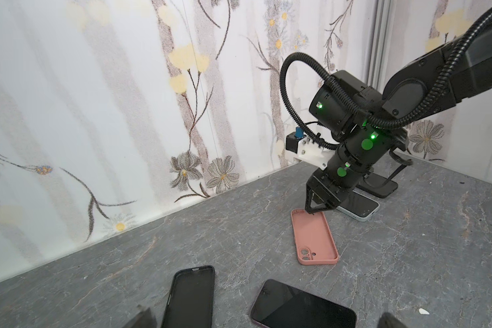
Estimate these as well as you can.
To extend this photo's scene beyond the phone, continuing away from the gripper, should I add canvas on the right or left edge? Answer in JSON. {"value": "right"}
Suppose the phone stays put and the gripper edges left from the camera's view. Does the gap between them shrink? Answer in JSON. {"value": "no"}
